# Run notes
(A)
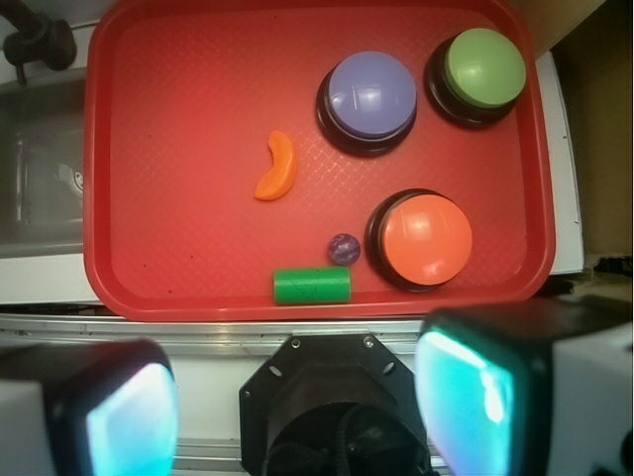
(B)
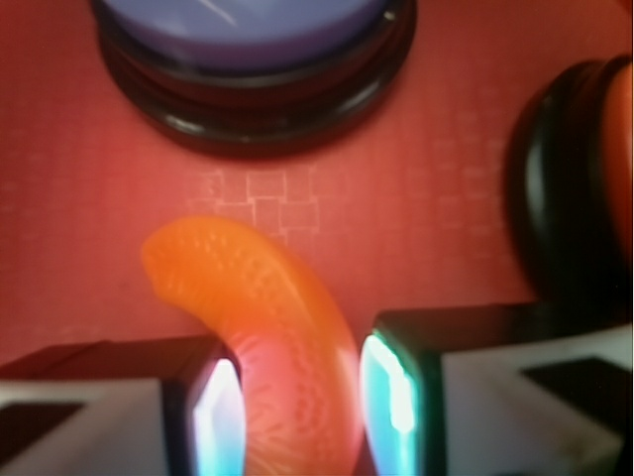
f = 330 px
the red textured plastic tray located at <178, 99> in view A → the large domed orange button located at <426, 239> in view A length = 0.246 meters.
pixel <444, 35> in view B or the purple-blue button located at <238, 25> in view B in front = The purple-blue button located at <238, 25> in view B.
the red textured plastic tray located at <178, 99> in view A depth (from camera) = 0.288 meters.
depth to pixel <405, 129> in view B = 0.091 meters.
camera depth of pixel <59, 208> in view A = 0.282 meters.
